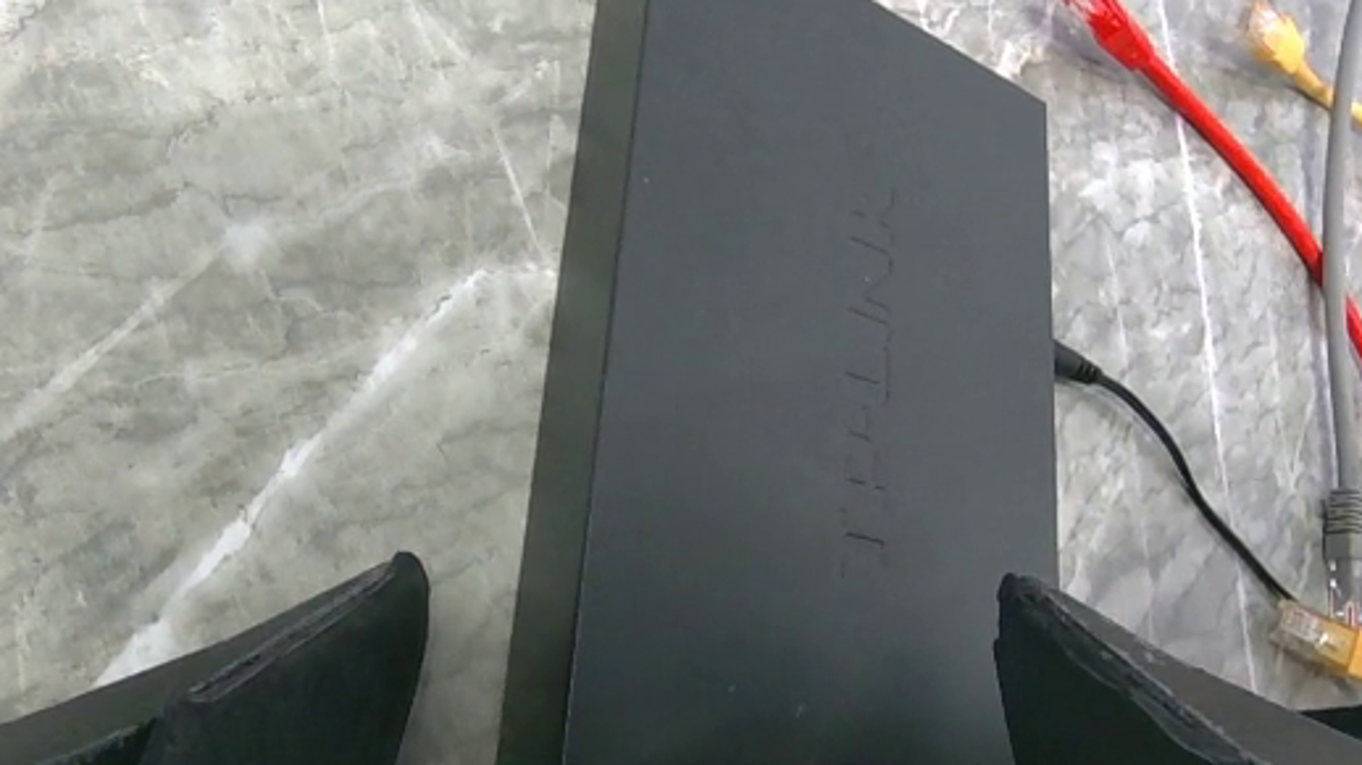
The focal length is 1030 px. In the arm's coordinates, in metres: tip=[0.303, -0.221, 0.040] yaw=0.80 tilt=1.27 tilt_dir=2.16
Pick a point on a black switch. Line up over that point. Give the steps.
Black switch: at (805, 387)
Going straight down, the gripper lands at: (693, 597)
Gap right in the picture ≈ 0.019 m
Gap up in the picture ≈ 0.038 m
Picture right, in the arm's axes = (cos(yaw), sin(yaw)) = (cos(0.80), sin(0.80)) = (0.697, 0.717)
Picture up, in the arm's axes = (-sin(yaw), cos(yaw)) = (-0.717, 0.697)
Move = gap right × picture right + gap up × picture up = 0.019 × (0.697, 0.717) + 0.038 × (-0.717, 0.697) = (-0.014, 0.040) m
Target = tip + move = (0.303, -0.221) + (-0.014, 0.040) = (0.289, -0.181) m
Distance to move = √((-0.014)² + 0.040²) = 0.042 m
Lined up already (within 0.02 m)? 0.042 ≥ 0.02, so no
